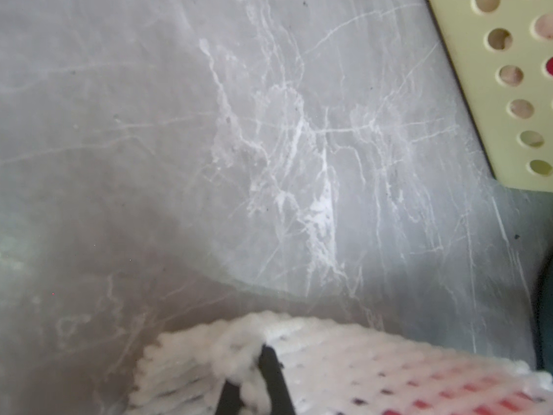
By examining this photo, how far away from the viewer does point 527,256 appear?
0.202 metres

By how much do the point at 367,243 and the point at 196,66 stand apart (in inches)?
3.54

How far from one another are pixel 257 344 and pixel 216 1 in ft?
0.310

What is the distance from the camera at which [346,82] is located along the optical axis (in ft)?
0.394

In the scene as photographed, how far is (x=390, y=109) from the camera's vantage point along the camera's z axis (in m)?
0.133

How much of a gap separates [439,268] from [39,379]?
0.513 feet

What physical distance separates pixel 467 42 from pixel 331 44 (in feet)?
0.202

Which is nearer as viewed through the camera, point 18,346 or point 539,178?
point 18,346

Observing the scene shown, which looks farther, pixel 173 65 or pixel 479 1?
pixel 479 1

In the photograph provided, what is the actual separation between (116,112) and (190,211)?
0.106 ft

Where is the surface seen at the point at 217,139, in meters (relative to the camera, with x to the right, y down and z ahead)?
(-0.018, -0.020, 0.097)

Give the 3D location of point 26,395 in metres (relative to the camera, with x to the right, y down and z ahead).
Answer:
(-0.062, 0.043, 0.080)

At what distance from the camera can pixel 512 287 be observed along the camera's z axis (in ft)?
0.647

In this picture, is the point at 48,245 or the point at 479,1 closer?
the point at 48,245

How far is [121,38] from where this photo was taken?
0.080m

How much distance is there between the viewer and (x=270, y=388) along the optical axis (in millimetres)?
80

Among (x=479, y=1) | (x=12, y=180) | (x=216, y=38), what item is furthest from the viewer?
(x=479, y=1)

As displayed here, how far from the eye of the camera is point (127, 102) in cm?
8.3

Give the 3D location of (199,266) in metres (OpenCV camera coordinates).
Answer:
(-0.024, 0.016, 0.099)

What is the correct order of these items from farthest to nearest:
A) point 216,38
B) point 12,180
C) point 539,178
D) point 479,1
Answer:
point 539,178 > point 479,1 > point 216,38 > point 12,180

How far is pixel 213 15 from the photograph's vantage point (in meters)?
0.092

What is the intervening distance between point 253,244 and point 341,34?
0.252 feet

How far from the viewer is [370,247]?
136 millimetres
